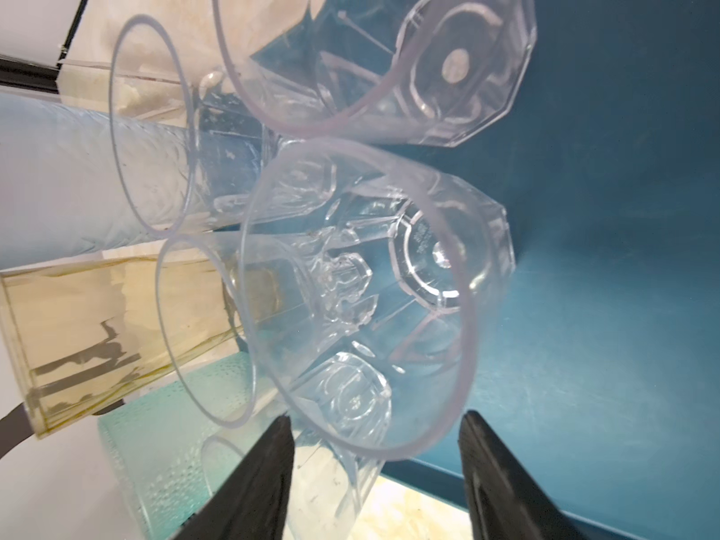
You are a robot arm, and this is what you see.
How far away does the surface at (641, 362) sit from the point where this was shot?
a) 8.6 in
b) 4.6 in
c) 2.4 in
b) 4.6 in

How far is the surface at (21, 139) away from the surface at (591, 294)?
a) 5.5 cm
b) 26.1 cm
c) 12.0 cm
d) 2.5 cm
b) 26.1 cm

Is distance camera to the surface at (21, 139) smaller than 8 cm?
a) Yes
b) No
b) No

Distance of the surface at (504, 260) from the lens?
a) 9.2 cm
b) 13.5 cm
b) 13.5 cm

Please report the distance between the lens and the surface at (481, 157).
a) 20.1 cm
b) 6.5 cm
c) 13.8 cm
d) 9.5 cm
c) 13.8 cm

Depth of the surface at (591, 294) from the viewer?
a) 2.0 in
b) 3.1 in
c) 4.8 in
c) 4.8 in

